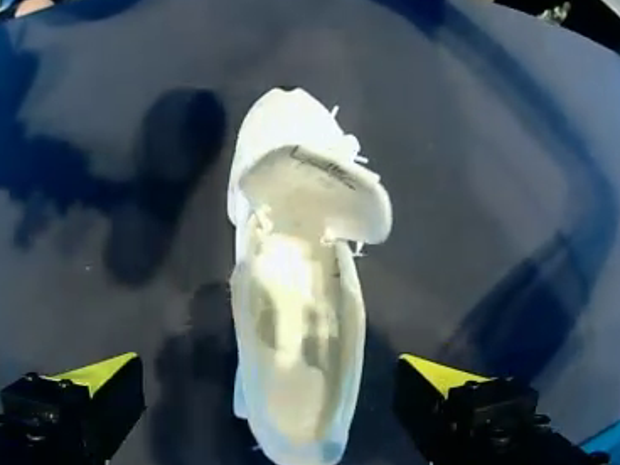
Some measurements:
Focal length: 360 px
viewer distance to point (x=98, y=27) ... 0.344 meters
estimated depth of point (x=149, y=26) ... 0.350 meters
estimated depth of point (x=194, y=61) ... 0.342 meters
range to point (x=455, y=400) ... 0.074 meters
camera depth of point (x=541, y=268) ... 0.328 meters
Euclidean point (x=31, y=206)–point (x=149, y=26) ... 0.255 meters
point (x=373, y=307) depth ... 0.301 meters
